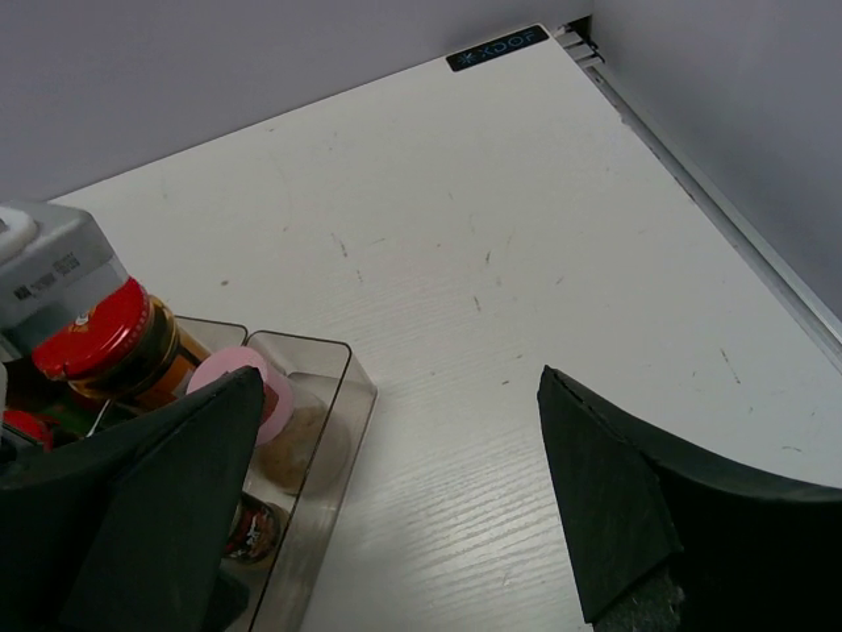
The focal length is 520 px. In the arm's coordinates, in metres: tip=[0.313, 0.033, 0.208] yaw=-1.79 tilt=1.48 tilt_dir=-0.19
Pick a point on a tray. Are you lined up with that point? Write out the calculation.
Tray: pixel (325, 368)
Spot straight below the gripper: (484, 528)
Gap right in the image ≈ -0.103 m
Gap up in the image ≈ 0.106 m
Image right, in the arm's axes = (cos(yaw), sin(yaw)) = (cos(-1.79), sin(-1.79)) = (-0.217, -0.976)
Image up, in the arm's axes = (-sin(yaw), cos(yaw)) = (0.976, -0.217)
Move = gap right * image right + gap up * image up = -0.103 * (-0.217, -0.976) + 0.106 * (0.976, -0.217) = (0.126, 0.078) m
Target = tip + move = (0.313, 0.033) + (0.126, 0.078) = (0.439, 0.111) m
Length of the move = sqrt(0.126^2 + 0.078^2) = 0.148 m
Lined up (within 0.02 m)? 0.148 >= 0.02, so no
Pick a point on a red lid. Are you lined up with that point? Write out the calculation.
Red lid: pixel (103, 335)
Spot straight below the gripper: (484, 528)
Gap right in the image ≈ -0.175 m
Gap up in the image ≈ 0.071 m
Image right, in the arm's axes = (cos(yaw), sin(yaw)) = (cos(-1.79), sin(-1.79)) = (-0.217, -0.976)
Image up, in the arm's axes = (-sin(yaw), cos(yaw)) = (0.976, -0.217)
Move = gap right * image right + gap up * image up = -0.175 * (-0.217, -0.976) + 0.071 * (0.976, -0.217) = (0.107, 0.155) m
Target = tip + move = (0.313, 0.033) + (0.107, 0.155) = (0.420, 0.188) m
Length of the move = sqrt(0.107^2 + 0.155^2) = 0.188 m
Lined up (within 0.02 m)? 0.188 >= 0.02, so no
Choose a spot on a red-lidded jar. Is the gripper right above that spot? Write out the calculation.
Red-lidded jar: pixel (126, 352)
Spot straight below the gripper: (484, 528)
Gap right in the image ≈ -0.165 m
Gap up in the image ≈ 0.064 m
Image right, in the arm's axes = (cos(yaw), sin(yaw)) = (cos(-1.79), sin(-1.79)) = (-0.217, -0.976)
Image up, in the arm's axes = (-sin(yaw), cos(yaw)) = (0.976, -0.217)
Move = gap right * image right + gap up * image up = -0.165 * (-0.217, -0.976) + 0.064 * (0.976, -0.217) = (0.098, 0.147) m
Target = tip + move = (0.313, 0.033) + (0.098, 0.147) = (0.411, 0.180) m
Length of the move = sqrt(0.098^2 + 0.147^2) = 0.177 m
Lined up (within 0.02 m)? 0.177 >= 0.02, so no
